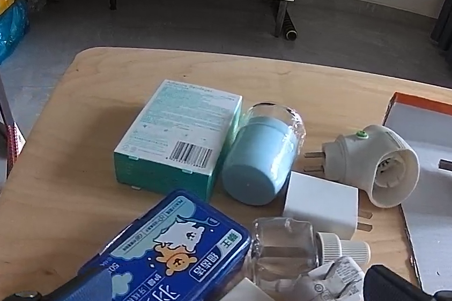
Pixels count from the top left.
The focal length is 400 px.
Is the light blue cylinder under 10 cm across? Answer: yes
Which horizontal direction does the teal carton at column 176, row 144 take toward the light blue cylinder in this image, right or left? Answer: right
